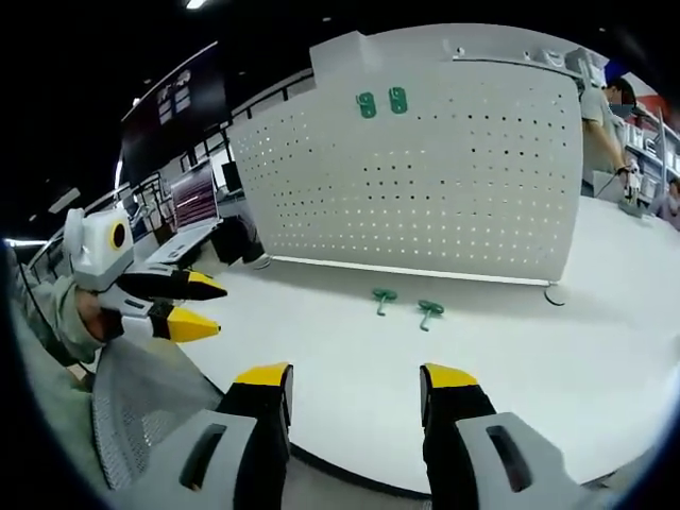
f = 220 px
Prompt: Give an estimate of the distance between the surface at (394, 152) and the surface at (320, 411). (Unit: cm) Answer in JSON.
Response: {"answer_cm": 38}

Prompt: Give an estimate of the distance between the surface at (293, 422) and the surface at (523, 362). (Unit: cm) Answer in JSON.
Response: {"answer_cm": 30}

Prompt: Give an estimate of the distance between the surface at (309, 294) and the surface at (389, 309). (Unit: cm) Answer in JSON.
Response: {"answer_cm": 16}

